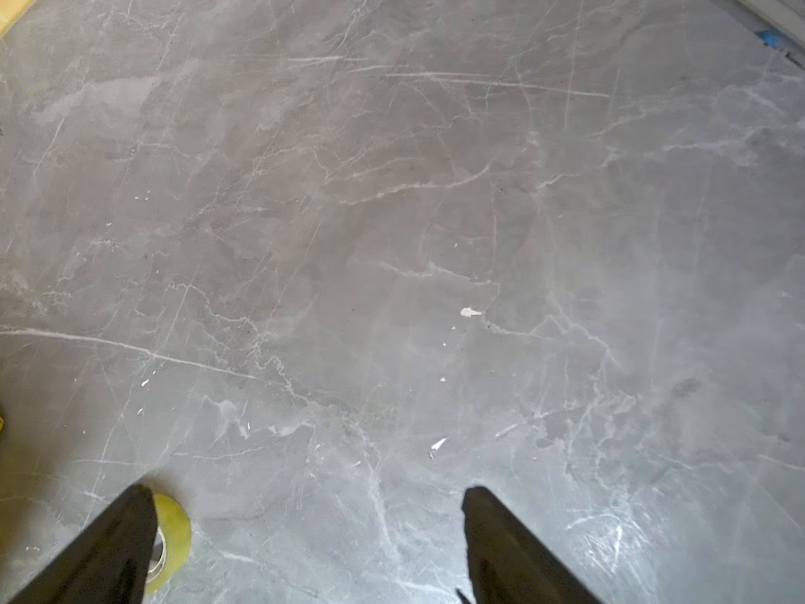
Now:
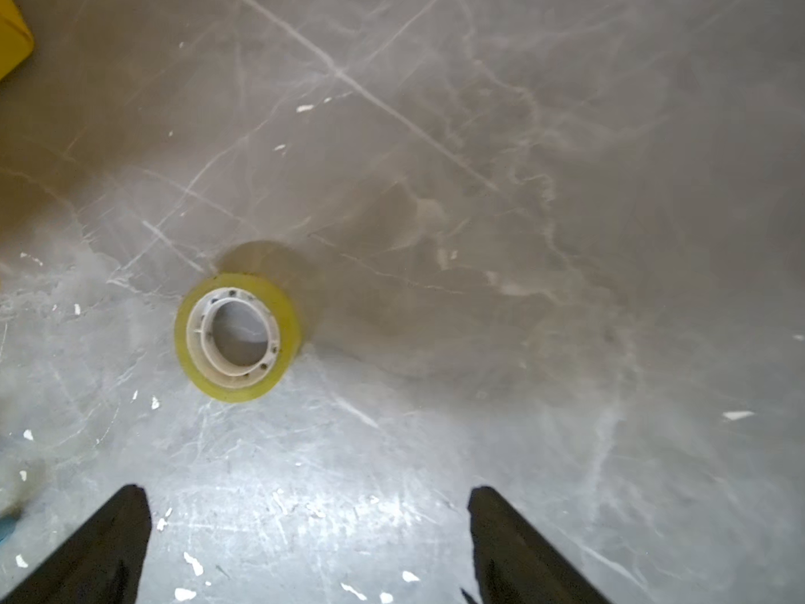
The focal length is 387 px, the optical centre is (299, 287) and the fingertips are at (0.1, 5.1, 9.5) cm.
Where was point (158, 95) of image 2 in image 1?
[72, 413]
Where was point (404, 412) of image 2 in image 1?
[263, 542]
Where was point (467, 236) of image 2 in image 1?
[250, 412]
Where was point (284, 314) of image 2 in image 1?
[172, 511]
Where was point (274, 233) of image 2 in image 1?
[153, 463]
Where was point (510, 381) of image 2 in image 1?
[310, 489]
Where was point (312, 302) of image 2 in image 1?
[187, 495]
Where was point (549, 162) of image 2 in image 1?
[272, 349]
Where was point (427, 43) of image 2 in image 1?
[190, 318]
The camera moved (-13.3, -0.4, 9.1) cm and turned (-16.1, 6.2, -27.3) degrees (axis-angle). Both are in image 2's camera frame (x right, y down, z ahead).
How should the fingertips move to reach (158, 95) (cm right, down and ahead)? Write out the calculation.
In image 1: (72, 413)
Lens distortion: small
Without the rotation = (72, 413) rotated by (16.1, -6.2, 27.3) degrees = (6, 175)
Disparity in x = 6 − 158 = -152 px
Pixels from centre = 6 − 299 = -293 px
Depth = (focal length × move right − pixels from centre × move ahead) ÷ disparity = (387 × (-13.3) − (-293) × 9.1) ÷ (-152) = (-5147.1 − (-2666.3)) ÷ (-152) = -2480.8 ÷ (-152) = 16.3 cm
Right of the camera ≈ -6.0 cm
Down from the camera ≈ -7.6 cm
From the fingertips = (right, down, depth) − fingertips = (-6.0, -7.6, 16.3) − (0.1, 5.1, 9.5) = (-6.1, -12.7, 6.8) cm
Is that point where the fingertips would close? no
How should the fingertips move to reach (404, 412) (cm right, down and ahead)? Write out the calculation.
In image 1: (263, 542)
Lens distortion: small
Without the rotation = (263, 542) rotated by (16.1, -6.2, 27.3) degrees = (149, 368)
Disparity in x = 149 − 404 = -255 px
Pixels from centre = 149 − 299 = -150 px
Depth = (focal length × move right − pixels from centre × move ahead) ÷ disparity = (387 × (-13.3) − (-150) × 9.1) ÷ (-255) = (-5147.1 − (-1365)) ÷ (-255) = -3782.1 ÷ (-255) = 14.8 cm
Right of the camera ≈ 4.0 cm
Down from the camera ≈ 4.5 cm
From the fingertips = (right, down, depth) − fingertips = (4.0, 4.5, 14.8) − (0.1, 5.1, 9.5) = (3.9, -0.6, 5.3) cm
Is that point where the fingertips would close? no
